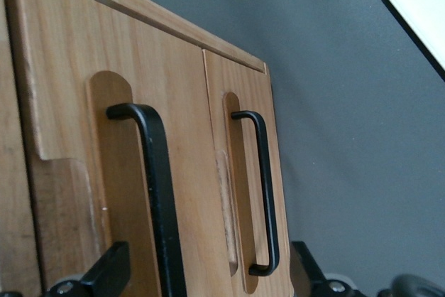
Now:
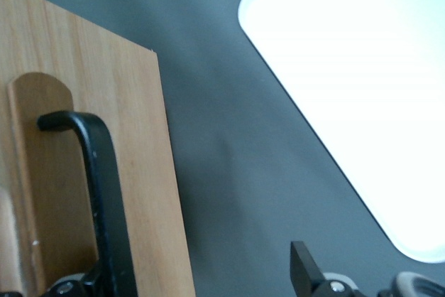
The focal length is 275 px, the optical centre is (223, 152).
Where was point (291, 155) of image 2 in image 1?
[434, 135]
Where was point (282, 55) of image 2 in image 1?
[434, 17]
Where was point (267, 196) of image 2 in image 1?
[398, 182]
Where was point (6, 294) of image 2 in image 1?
on the gripper
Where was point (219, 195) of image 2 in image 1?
[334, 178]
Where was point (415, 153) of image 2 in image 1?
out of view
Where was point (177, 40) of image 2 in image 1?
[291, 7]
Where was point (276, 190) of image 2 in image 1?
[410, 176]
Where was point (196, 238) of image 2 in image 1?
[302, 224]
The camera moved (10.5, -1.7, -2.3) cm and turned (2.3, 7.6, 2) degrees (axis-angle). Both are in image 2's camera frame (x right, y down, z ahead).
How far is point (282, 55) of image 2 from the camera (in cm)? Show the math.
In image 1: (434, 17)
Lens distortion: small
With the camera's turn undone = (434, 17) rotated by (-2.3, -7.6, -2) degrees = (374, 35)
Disparity in x = 374 − 282 = 92 px
Pixels from centre = 374 − 223 = 151 px
Depth = (focal length × move right − pixels from centre × move ahead) / disparity = (275 × 10.5 − 151 × (-2.3)) / 92 = (2887.5 − (-347.3)) / 92 = 3234.8 / 92 = 35.2 cm
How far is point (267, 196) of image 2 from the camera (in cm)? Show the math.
In image 1: (398, 182)
Lens distortion: small
With the camera's turn undone = (398, 182) rotated by (-2.3, -7.6, -2) degrees = (352, 186)
Disparity in x = 352 − 267 = 85 px
Pixels from centre = 352 − 223 = 129 px
Depth = (focal length × move right − pixels from centre × move ahead) / disparity = (275 × 10.5 − 129 × (-2.3)) / 85 = (2887.5 − (-296.7)) / 85 = 3184.2 / 85 = 37.5 cm
